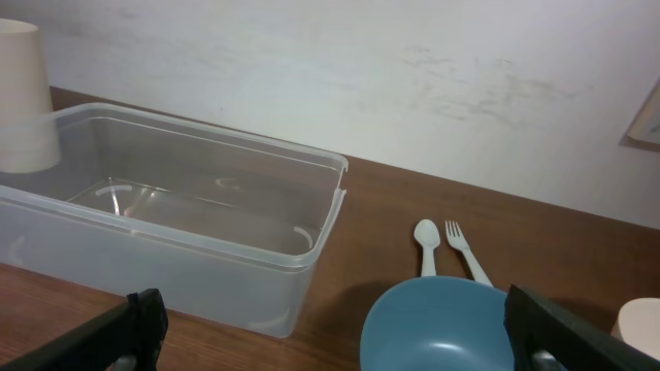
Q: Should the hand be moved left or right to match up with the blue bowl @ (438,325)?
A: The lateral correction needed for the blue bowl @ (438,325) is to the right.
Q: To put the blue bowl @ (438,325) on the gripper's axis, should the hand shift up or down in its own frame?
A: In the gripper frame, the vertical direction toward the blue bowl @ (438,325) is down.
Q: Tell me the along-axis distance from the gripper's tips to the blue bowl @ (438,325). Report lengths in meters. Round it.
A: Along where the gripper points, the separation between its tips and the blue bowl @ (438,325) is 0.14 meters.
